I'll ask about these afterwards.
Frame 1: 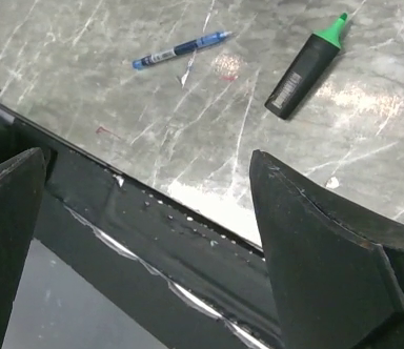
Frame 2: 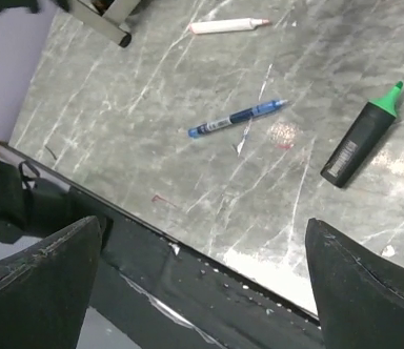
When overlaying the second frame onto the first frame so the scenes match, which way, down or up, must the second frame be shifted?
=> up
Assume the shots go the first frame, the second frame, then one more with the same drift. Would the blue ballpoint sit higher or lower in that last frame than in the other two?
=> lower
